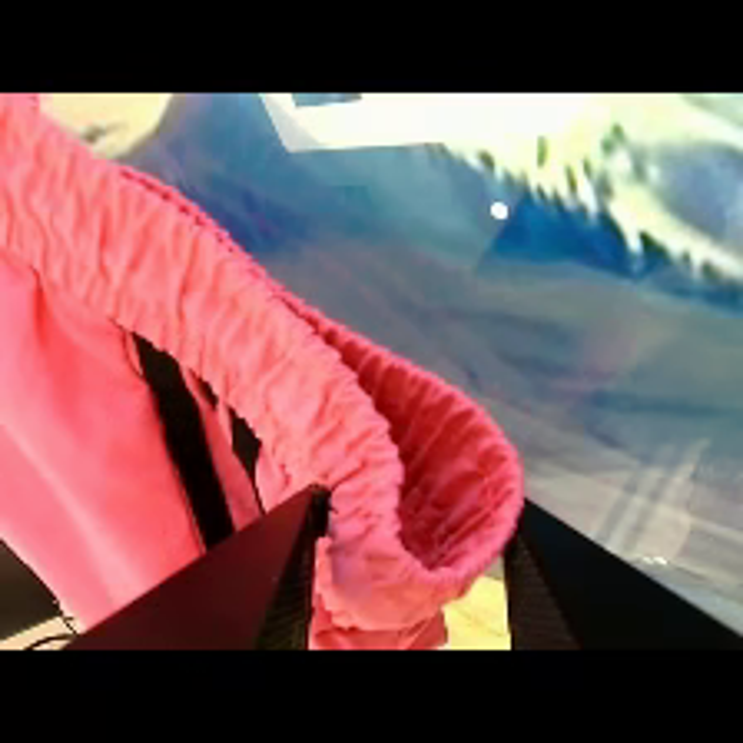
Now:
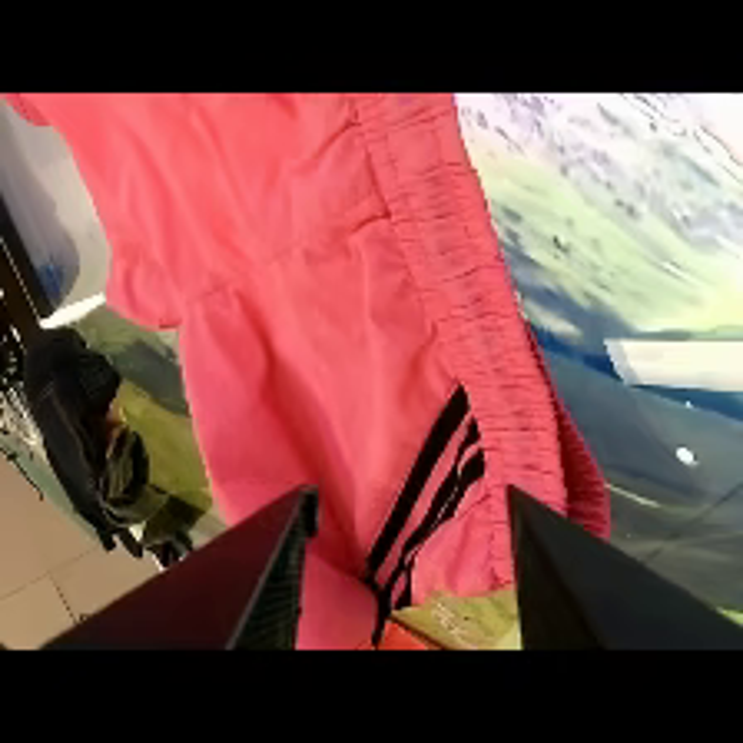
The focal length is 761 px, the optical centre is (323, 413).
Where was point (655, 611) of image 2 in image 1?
on the gripper
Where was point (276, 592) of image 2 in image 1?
on the gripper
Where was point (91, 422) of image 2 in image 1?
out of view
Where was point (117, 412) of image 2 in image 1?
out of view
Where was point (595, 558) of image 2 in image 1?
on the gripper
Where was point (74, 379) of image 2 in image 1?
out of view
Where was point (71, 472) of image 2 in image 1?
out of view
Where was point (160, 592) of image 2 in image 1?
on the gripper
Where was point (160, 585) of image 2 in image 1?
on the gripper
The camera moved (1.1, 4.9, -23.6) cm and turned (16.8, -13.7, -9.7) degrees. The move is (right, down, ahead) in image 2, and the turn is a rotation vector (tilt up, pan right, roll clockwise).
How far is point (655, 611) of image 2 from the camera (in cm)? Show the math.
In image 1: it moves with the camera, so can't triangulate
Depth ≈ 10.7 cm
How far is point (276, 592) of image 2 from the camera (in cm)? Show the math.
In image 1: it moves with the camera, so can't triangulate
Depth ≈ 13.8 cm
